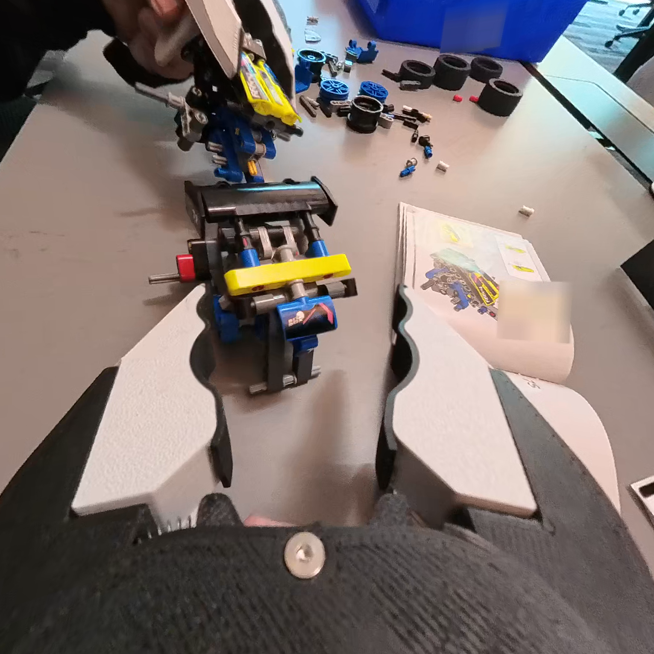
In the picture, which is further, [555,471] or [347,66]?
[347,66]

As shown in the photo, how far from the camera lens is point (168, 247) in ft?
0.686

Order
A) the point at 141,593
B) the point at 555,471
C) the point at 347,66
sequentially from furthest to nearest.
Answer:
1. the point at 347,66
2. the point at 555,471
3. the point at 141,593

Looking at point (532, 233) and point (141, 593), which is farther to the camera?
point (532, 233)

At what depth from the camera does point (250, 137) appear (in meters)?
0.183

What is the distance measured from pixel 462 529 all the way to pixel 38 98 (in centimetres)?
44.0

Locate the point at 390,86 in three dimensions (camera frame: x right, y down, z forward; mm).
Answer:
(72, -284, 399)

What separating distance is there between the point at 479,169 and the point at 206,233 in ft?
0.970

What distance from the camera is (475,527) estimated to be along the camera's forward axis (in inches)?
2.37

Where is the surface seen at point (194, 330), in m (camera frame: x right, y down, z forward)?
(-0.040, 0.001, 0.099)

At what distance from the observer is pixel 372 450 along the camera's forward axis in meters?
0.172

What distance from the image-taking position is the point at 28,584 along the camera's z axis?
0.158ft

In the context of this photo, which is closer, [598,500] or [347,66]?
[598,500]

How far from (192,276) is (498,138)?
376 mm

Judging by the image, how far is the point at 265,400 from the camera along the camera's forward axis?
6.83 inches

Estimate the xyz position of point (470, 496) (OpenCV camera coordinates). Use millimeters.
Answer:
(25, 30, 64)

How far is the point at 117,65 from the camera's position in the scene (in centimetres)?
23.6

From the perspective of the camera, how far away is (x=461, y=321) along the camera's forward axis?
211mm

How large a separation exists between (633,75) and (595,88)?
7.442 feet

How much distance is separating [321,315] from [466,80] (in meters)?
0.453

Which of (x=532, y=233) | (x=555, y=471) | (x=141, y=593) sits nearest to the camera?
(x=141, y=593)

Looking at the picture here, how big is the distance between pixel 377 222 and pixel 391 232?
13 millimetres

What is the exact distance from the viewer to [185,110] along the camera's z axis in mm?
173
